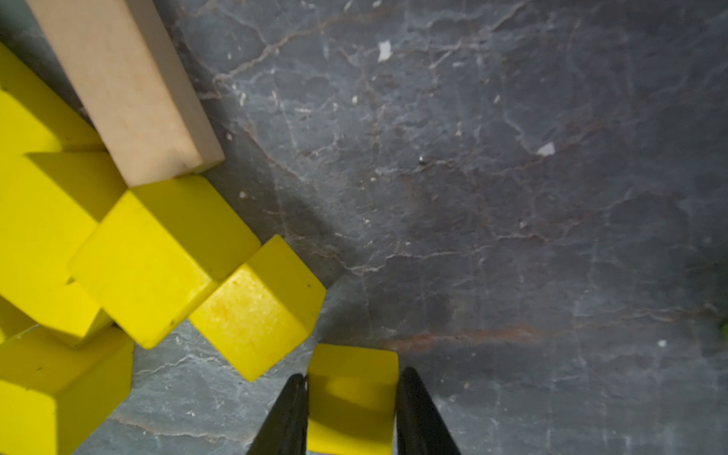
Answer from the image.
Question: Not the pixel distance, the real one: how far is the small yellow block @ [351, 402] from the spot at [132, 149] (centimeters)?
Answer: Roughly 9.5cm

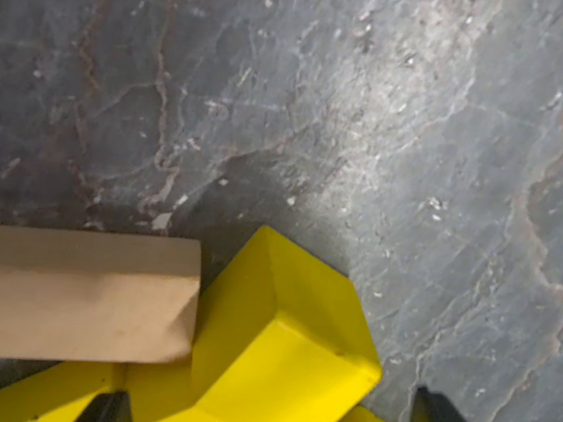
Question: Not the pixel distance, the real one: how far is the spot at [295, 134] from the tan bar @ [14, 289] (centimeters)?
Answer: Roughly 6.6cm

